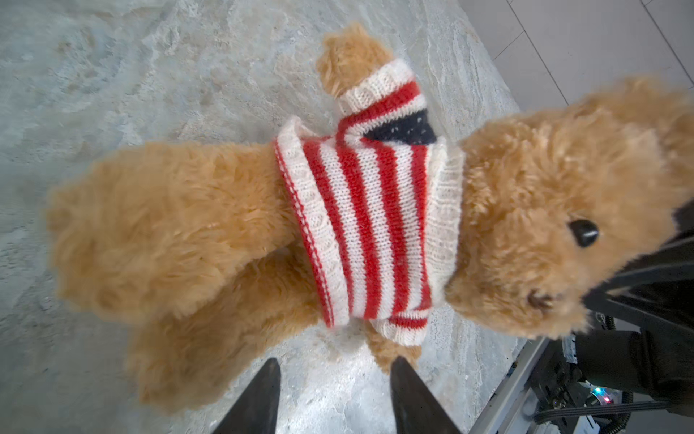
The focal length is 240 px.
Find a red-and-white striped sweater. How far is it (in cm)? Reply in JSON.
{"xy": [375, 232], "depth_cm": 12.3}
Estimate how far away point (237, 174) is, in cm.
11.6
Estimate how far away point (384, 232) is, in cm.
12.3
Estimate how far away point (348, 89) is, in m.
0.127
